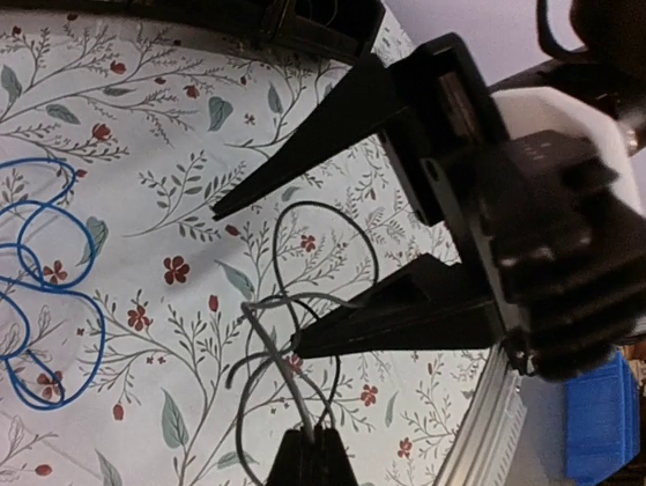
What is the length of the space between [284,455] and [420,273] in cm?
11.2

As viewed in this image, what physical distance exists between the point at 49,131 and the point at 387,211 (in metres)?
0.29

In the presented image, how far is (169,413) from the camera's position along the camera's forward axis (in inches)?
7.14

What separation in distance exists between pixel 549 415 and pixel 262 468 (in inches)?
20.71

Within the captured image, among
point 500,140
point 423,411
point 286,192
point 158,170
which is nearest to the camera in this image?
point 500,140

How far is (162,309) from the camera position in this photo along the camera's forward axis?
19.7 cm

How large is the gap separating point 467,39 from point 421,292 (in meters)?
0.59

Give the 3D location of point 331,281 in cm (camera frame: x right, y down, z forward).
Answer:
(0.6, 2.8, 28.9)

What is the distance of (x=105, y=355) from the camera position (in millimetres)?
169

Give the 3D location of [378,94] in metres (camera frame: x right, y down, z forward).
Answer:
(0.018, -0.048, 0.120)

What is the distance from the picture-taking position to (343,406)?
26.1 centimetres

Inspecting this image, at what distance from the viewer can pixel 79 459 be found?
142mm

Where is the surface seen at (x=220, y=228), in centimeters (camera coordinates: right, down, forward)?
(-6.4, -0.9, 23.8)

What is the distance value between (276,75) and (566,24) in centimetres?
50.0

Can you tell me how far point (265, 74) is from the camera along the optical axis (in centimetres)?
31.0

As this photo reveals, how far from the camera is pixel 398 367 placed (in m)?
0.31

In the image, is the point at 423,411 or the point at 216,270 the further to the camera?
the point at 423,411

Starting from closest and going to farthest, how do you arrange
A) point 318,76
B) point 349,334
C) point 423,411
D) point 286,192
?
point 349,334 < point 286,192 < point 423,411 < point 318,76

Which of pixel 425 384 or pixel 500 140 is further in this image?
pixel 425 384

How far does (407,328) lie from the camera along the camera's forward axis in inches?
5.51

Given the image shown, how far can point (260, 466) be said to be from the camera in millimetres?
204
